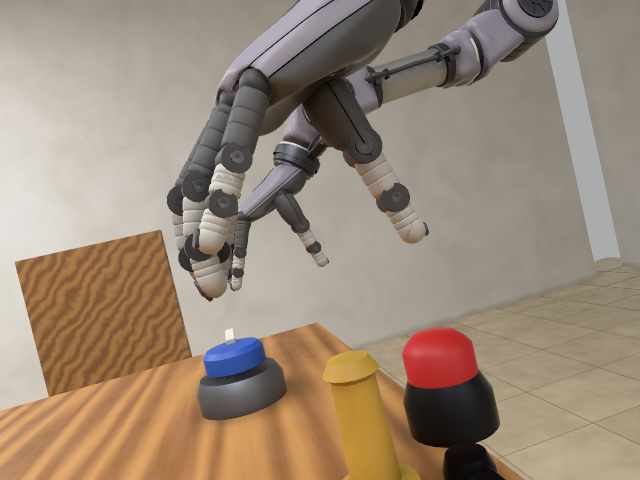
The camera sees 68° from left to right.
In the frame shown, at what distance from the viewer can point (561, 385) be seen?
2172 mm

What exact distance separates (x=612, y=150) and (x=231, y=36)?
3.279m

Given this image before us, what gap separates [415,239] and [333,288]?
3.273m

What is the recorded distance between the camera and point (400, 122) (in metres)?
3.663

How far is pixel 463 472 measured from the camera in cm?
30.5

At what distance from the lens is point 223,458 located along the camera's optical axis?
0.442m

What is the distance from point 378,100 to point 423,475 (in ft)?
1.400

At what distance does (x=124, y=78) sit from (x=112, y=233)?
1.073 m

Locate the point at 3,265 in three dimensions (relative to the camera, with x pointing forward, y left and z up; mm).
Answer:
(3069, 2065, -166)

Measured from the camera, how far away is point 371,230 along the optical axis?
3.597m

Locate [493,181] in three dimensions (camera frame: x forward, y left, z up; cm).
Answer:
(382.1, -140.9, 47.5)

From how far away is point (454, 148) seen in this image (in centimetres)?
375.4

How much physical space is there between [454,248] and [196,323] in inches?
80.79

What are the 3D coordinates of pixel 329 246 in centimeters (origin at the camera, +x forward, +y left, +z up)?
(352.6, -7.1, -4.9)

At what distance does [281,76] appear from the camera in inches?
8.11

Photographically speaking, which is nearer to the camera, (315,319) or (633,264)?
(315,319)

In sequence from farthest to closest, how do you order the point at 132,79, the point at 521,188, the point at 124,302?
1. the point at 521,188
2. the point at 132,79
3. the point at 124,302

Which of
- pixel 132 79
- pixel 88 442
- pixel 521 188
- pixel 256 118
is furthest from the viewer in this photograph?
pixel 521 188

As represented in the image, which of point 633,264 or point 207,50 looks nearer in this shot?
point 207,50

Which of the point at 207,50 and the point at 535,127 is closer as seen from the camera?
the point at 207,50

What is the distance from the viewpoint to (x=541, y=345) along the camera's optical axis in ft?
8.983

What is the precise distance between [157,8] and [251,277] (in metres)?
2.005

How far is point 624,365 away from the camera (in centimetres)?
222.6
